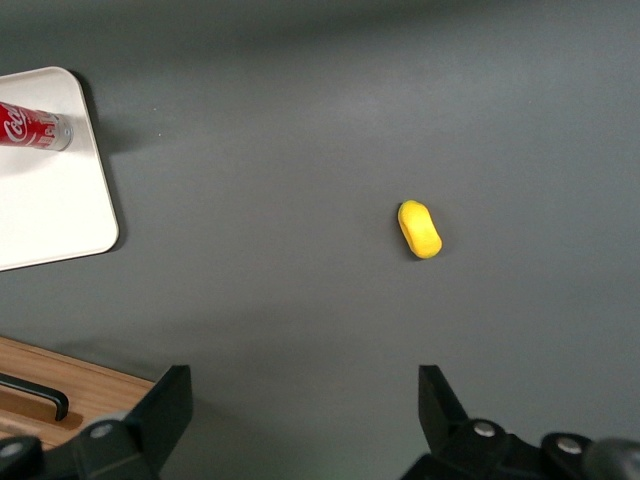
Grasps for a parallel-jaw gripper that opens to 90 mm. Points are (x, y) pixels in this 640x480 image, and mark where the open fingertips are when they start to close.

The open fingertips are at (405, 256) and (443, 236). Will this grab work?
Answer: Yes

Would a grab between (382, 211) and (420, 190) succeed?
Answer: No

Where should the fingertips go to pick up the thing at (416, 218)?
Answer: [[396, 236], [435, 220]]

